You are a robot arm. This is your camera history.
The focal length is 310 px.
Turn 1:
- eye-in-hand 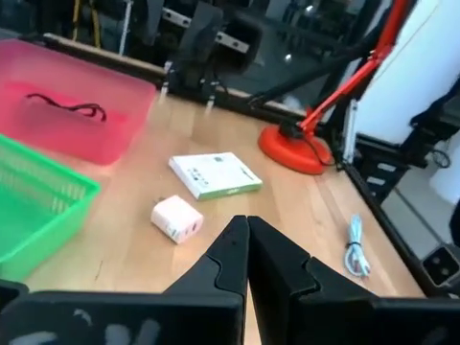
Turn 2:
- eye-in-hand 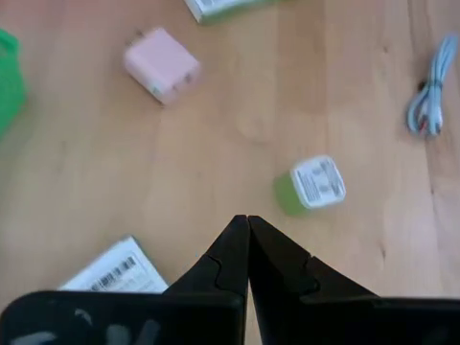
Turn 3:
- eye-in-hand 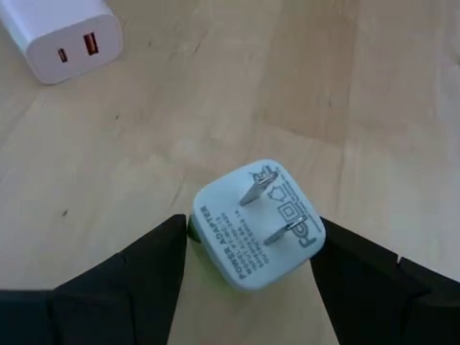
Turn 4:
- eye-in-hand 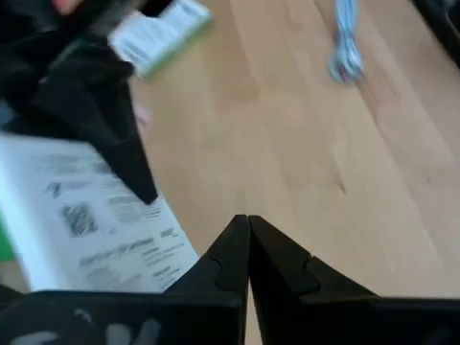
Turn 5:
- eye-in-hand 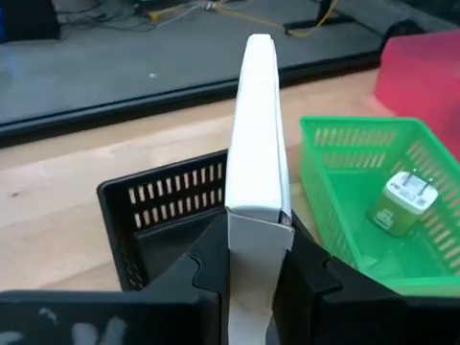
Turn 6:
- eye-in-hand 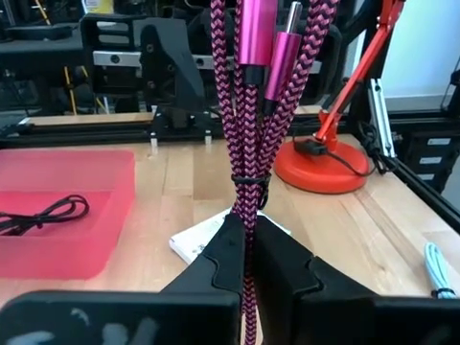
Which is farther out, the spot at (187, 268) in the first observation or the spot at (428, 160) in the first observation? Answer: the spot at (428, 160) in the first observation
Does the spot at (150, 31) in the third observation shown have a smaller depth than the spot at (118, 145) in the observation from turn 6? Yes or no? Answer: yes
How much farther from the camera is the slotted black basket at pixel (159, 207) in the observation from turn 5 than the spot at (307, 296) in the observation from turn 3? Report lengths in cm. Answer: 10.6 centimetres
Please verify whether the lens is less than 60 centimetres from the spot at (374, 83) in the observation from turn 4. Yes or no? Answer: yes
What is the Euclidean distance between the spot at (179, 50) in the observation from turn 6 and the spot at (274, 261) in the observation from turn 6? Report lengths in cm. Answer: approx. 17.1 centimetres
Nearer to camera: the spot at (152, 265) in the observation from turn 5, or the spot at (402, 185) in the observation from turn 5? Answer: the spot at (152, 265) in the observation from turn 5
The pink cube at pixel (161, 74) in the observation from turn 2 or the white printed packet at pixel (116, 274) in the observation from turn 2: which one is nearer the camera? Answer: the white printed packet
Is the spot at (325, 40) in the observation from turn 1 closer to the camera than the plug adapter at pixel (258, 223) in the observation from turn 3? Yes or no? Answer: no
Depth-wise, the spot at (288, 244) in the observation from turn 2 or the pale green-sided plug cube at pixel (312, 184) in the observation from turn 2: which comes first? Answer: the spot at (288, 244) in the observation from turn 2
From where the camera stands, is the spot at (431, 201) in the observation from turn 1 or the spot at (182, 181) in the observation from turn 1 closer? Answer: the spot at (182, 181) in the observation from turn 1
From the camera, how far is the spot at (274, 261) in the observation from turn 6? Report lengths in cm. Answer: approx. 7.2 centimetres
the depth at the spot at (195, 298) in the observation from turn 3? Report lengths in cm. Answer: approx. 10.9 centimetres
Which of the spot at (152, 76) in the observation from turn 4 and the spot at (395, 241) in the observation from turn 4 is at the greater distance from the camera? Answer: the spot at (152, 76) in the observation from turn 4
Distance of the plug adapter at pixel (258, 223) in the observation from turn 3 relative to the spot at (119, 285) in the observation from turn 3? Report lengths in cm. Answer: approx. 4.0 centimetres
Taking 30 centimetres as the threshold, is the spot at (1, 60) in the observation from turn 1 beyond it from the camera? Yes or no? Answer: yes
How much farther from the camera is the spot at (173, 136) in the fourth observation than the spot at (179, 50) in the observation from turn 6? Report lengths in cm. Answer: 11.2 centimetres
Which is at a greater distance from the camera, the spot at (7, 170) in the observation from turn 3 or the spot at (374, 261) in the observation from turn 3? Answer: the spot at (7, 170) in the observation from turn 3
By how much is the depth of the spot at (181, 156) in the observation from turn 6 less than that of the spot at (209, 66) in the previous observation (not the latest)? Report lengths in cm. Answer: 151.5 centimetres
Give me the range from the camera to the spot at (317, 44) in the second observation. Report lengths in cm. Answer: approx. 29.6 centimetres
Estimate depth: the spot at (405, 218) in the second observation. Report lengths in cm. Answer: approx. 26.3 centimetres
